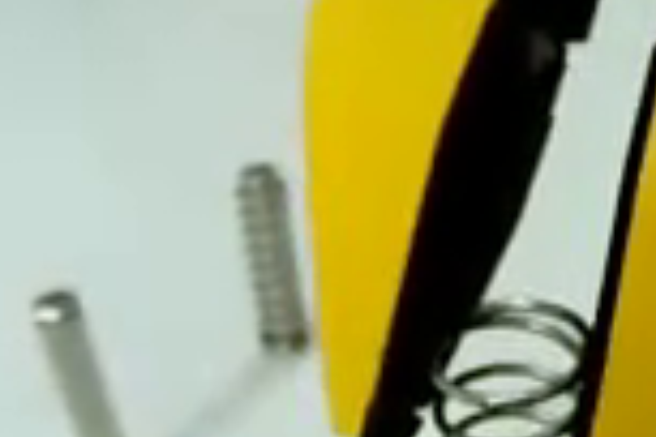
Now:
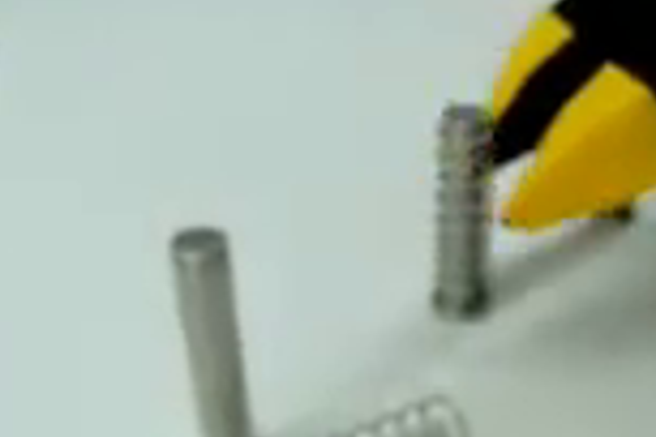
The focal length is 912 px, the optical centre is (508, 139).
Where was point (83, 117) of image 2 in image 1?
out of view
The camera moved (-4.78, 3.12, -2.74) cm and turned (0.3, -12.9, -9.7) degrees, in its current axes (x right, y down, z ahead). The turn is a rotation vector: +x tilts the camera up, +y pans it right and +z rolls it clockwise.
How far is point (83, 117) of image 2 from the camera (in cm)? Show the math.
Same point in image 1: out of view, so can't triangulate
Depth by eye: about 36.4 cm
